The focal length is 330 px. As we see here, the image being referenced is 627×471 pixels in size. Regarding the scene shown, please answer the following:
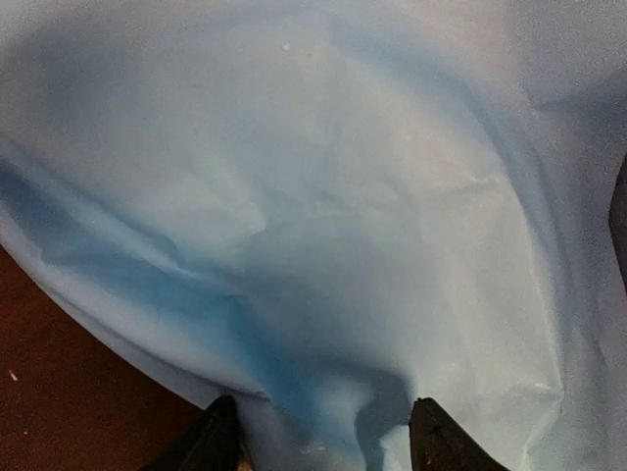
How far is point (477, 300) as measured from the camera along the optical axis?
0.110 metres

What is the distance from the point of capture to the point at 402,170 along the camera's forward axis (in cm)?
10.6

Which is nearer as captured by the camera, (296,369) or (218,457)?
(218,457)

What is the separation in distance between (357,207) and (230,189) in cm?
4.0

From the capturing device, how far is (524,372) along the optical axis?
4.53 inches

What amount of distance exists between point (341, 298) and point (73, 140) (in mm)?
107

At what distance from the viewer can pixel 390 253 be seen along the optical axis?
0.345ft

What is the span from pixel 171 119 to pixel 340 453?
0.126m

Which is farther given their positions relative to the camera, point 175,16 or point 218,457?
point 175,16

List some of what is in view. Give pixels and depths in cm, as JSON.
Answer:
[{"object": "light blue paper", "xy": [323, 226], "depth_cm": 10.2}]

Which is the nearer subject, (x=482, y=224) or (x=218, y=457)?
(x=218, y=457)

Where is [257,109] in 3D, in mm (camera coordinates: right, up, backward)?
(-21, 44, -99)

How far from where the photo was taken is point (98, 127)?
0.302 ft

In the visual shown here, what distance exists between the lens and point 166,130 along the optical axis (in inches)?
3.80

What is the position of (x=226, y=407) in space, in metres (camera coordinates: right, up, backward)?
(-0.028, -0.047, -0.085)

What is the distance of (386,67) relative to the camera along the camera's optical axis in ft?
0.341

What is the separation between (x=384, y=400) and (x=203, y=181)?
0.092m

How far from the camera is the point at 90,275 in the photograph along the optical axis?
0.086 meters
